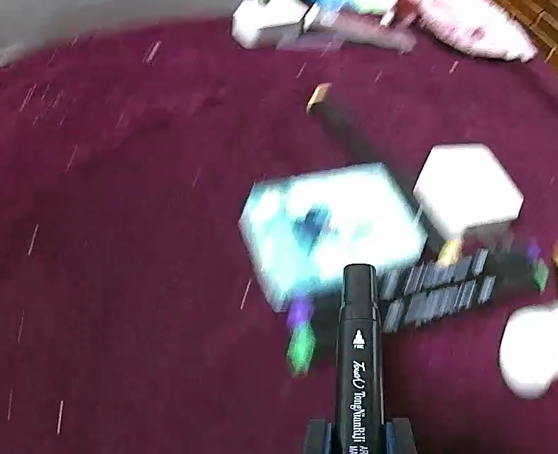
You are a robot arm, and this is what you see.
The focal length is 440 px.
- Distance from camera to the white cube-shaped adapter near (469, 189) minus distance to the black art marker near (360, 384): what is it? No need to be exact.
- 114 mm.
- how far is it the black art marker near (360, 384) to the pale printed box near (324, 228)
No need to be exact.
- 102 mm.
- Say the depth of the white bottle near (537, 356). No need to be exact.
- 163 mm.
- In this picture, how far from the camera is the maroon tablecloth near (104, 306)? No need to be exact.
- 189 mm.
